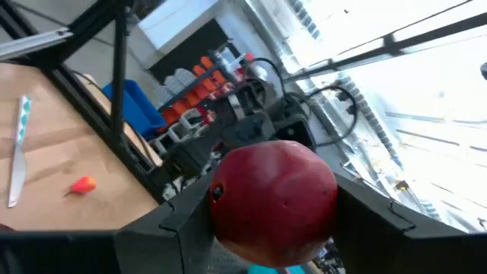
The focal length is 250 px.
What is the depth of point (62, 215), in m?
0.359
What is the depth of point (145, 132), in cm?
211.2
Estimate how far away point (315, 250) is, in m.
0.084
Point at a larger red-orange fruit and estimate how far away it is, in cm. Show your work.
Location: (272, 189)
Edge pixels: (211, 203), (336, 203)
Size in pixels = 336 − 211 = 125 px
Actual size ≈ 4.3 cm
Depth = focal length × actual size / size in pixels = 250 × 4.3 / 125 = 8.6 cm
